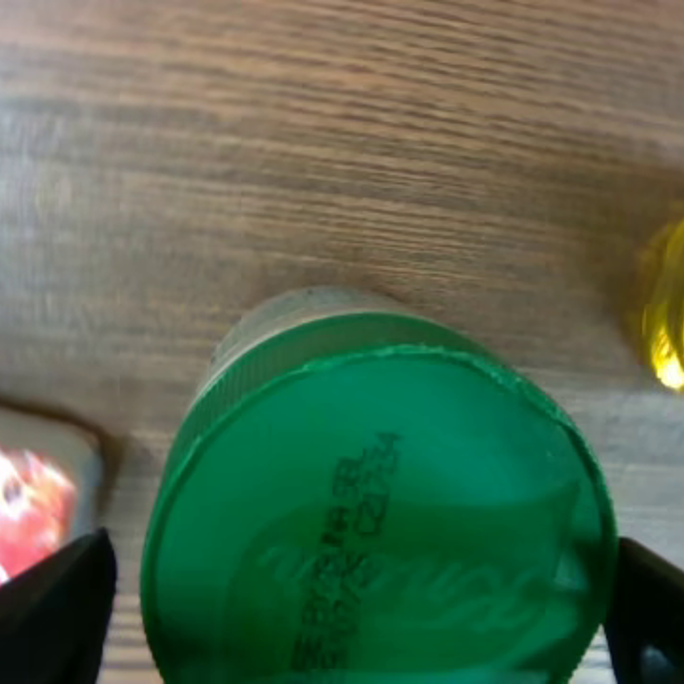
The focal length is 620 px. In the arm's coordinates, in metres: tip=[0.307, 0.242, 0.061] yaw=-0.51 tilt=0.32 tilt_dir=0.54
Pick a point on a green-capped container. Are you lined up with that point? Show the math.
Green-capped container: at (382, 548)
Where the gripper would land: (355, 566)
Offset right in the image: about 0.002 m
Offset up in the image: about 0.010 m
Image right, in the arm's axes = (cos(yaw), sin(yaw)) = (cos(-0.51), sin(-0.51)) = (0.873, -0.488)
Image up, in the arm's axes = (-sin(yaw), cos(yaw)) = (0.488, 0.873)
Move = offset right * image right + offset up * image up = 0.002 * (0.873, -0.488) + 0.010 * (0.488, 0.873) = (0.007, 0.008) m
Goal = tip + move = (0.307, 0.242) + (0.007, 0.008) = (0.314, 0.250) m
Length of the move = sqrt(0.007^2 + 0.008^2) = 0.011 m
Lined up (within 0.02 m)? 0.011 < 0.02, so yes
